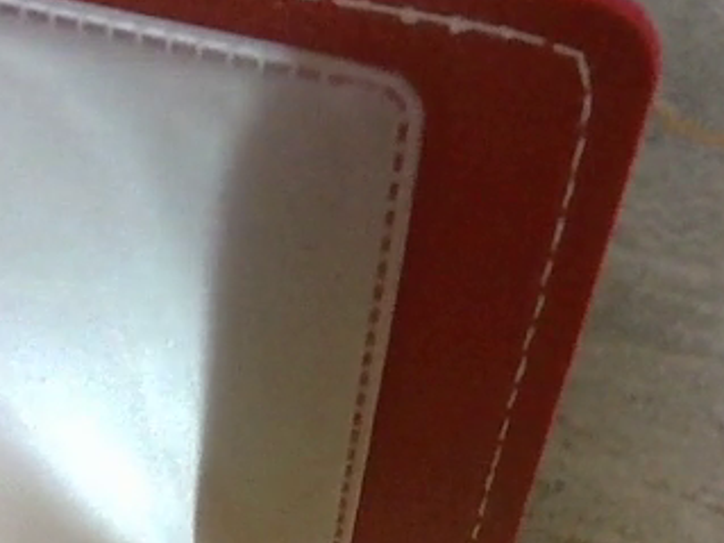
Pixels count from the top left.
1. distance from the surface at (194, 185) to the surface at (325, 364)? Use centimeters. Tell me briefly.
~2 cm
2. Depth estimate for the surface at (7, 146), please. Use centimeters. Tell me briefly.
Roughly 7 cm from the viewpoint.
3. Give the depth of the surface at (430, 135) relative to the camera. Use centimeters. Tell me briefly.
Roughly 6 cm from the viewpoint.
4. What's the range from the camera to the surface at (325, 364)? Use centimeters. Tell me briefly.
7 cm.
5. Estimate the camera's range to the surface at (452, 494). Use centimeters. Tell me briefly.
Close to 8 cm.
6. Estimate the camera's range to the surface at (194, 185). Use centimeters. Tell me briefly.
Roughly 7 cm from the viewpoint.
